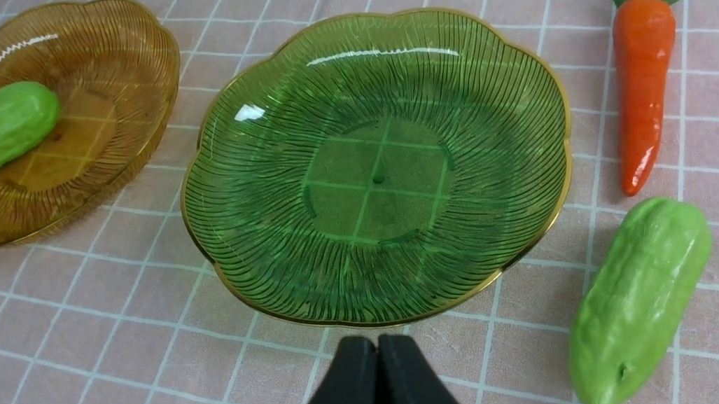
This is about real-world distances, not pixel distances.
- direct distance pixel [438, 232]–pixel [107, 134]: 27.6 cm
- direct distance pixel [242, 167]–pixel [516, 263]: 19.5 cm
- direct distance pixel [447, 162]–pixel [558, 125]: 7.5 cm
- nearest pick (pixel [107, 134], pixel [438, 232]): Pixel [438, 232]
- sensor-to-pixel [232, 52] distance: 52.6 cm
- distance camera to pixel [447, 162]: 42.4 cm
